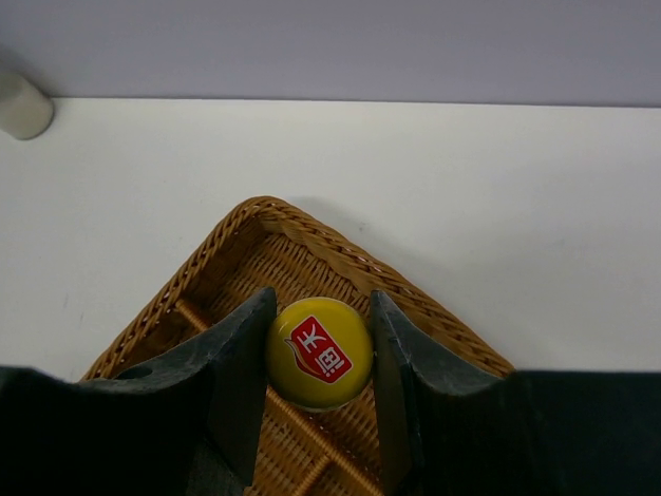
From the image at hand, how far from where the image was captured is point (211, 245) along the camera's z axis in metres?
0.355

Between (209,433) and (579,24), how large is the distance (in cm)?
39.5

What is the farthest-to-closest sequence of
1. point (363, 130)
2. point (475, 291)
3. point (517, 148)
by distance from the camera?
point (363, 130)
point (517, 148)
point (475, 291)

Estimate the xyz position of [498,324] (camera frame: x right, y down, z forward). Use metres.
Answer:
(0.147, 0.067, 0.357)

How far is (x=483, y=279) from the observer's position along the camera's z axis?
0.371 meters

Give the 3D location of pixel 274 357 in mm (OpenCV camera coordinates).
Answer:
(-16, 31, 119)

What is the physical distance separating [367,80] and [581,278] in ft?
0.899

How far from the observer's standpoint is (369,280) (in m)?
0.336

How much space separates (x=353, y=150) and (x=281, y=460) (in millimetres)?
299

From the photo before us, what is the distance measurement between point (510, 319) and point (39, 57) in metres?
0.557

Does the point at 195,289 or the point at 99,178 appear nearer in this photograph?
the point at 195,289

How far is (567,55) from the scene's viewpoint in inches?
13.91

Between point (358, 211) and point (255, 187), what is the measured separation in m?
0.113

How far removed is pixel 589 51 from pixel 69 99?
1.876ft

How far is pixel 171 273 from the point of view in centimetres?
41.7

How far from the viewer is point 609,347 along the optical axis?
0.338 metres

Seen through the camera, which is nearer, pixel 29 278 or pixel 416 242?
pixel 416 242

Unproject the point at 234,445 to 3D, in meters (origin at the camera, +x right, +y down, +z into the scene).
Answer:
(-0.020, 0.042, 0.088)

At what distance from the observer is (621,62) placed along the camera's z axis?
353 millimetres

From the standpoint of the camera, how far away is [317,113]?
1.482 feet

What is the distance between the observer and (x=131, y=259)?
1.412 feet

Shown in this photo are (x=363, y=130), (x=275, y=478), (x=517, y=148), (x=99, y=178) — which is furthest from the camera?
(x=99, y=178)
